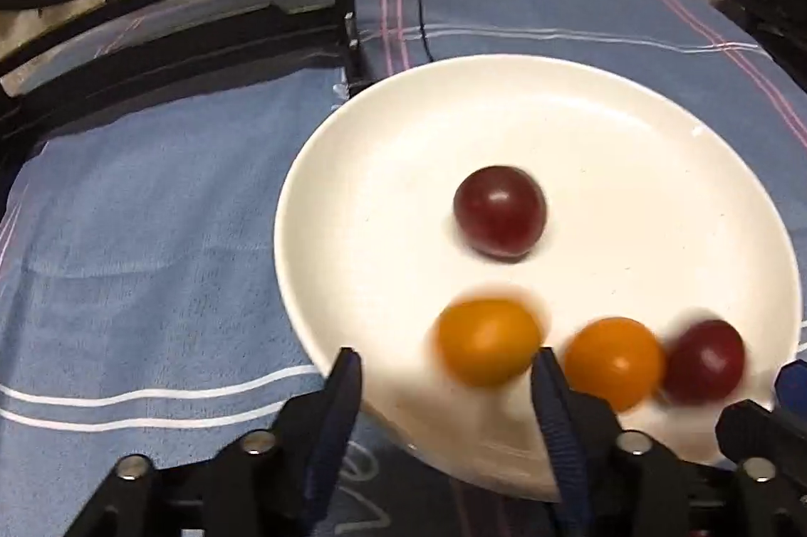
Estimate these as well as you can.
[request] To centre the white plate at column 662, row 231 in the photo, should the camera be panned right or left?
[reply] right
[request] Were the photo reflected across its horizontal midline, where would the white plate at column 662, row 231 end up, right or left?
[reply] right
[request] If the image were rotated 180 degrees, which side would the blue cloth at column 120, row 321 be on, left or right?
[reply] right
